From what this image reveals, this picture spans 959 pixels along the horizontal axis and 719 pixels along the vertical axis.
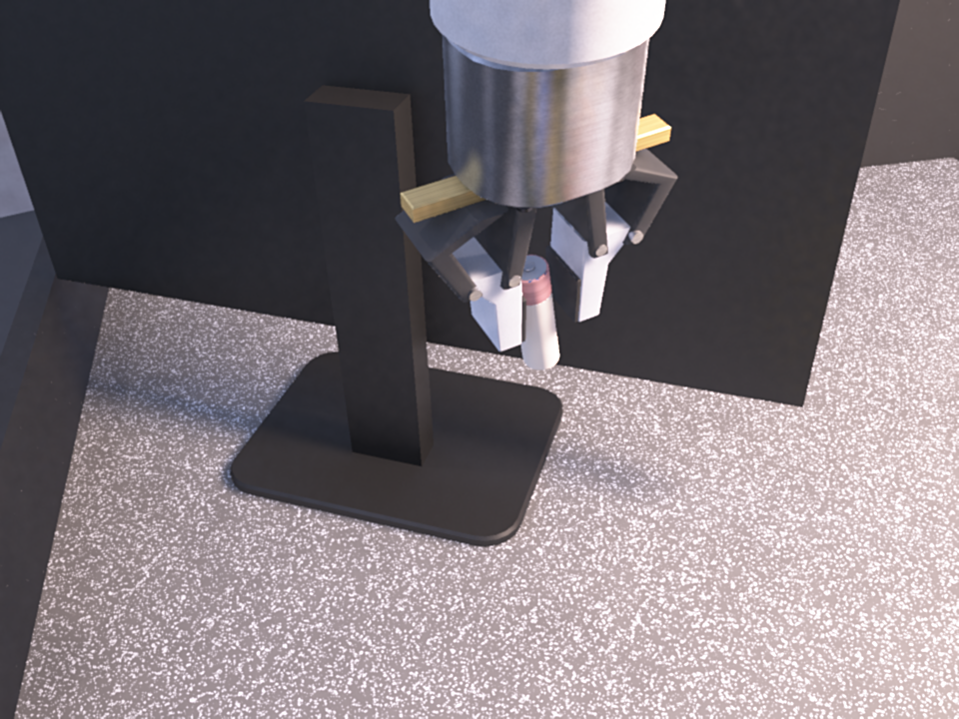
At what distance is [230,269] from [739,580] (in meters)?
0.405

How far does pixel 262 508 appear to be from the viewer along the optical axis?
673 millimetres

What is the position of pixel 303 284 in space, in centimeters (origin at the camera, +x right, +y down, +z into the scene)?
(-12.2, -5.2, 65.7)

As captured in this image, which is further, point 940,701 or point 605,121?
point 940,701

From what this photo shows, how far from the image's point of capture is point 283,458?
69.9 cm

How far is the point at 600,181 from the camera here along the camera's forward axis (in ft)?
0.965

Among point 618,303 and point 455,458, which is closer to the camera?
point 618,303

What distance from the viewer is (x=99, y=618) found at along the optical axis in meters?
0.599

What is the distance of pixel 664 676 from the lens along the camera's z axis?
1.827 feet

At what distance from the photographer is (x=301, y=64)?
558mm

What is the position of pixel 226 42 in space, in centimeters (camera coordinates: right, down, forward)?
(-15.0, -18.8, 56.5)

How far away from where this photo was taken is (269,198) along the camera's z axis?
24.52 inches

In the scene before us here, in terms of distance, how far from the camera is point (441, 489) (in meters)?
0.670

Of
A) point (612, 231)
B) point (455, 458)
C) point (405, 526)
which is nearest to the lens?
point (612, 231)

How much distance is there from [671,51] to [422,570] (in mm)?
354

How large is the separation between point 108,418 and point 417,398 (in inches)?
10.76

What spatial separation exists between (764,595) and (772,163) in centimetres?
27.3
